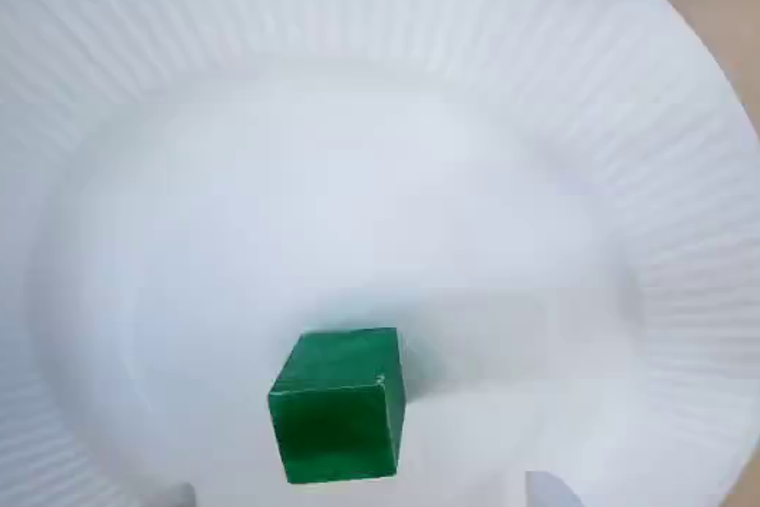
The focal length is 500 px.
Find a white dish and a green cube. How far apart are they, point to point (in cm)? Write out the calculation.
White dish: at (673, 184), depth: about 10.2 cm
Green cube: at (338, 405), depth: about 9.4 cm
Offset in the image plane: about 8.0 cm
Depth offset = 10.2 - 9.4 = 0.8 cm
Distance = sqrt(offset in the image plane^2 + depth offset^2) = sqrt(8.0^2 + 0.8^2) = 8.0 cm
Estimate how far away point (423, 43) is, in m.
0.09
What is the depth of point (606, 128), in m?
0.10
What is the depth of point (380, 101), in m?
0.10
